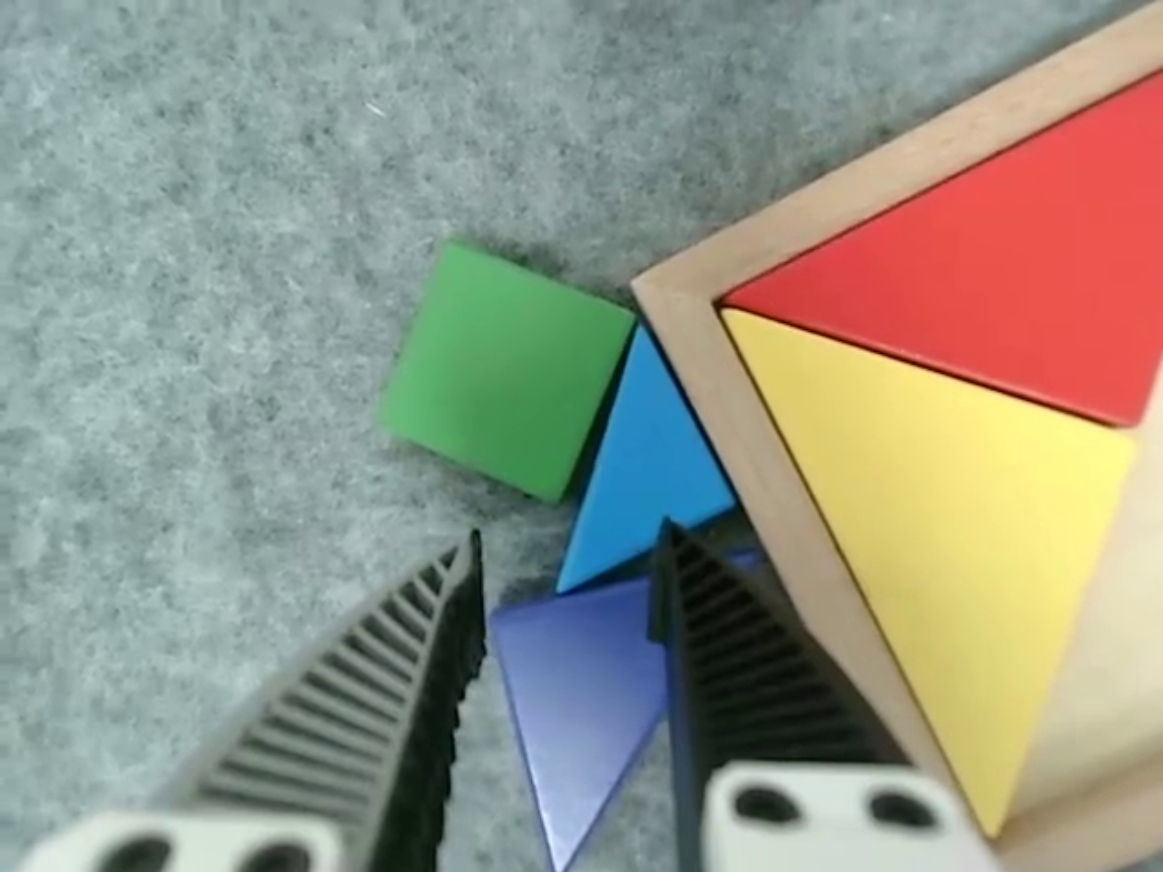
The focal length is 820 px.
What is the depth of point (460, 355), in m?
0.14
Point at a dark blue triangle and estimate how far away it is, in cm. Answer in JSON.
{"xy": [582, 698], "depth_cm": 14.0}
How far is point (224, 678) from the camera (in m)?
0.16
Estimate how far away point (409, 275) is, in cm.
15.4
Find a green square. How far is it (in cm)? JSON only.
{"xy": [506, 369], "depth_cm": 14.2}
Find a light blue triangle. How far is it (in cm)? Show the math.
Position in the image: (646, 456)
Edges: (594, 457), (733, 500)
Size in pixels = √((733 - 594)² + (500 - 457)²) = 145 px
Physical size ≈ 2.5 cm
Distance = focal length × physical size / size in pixels = 820 × 2.5 / 145 = 14.1 cm
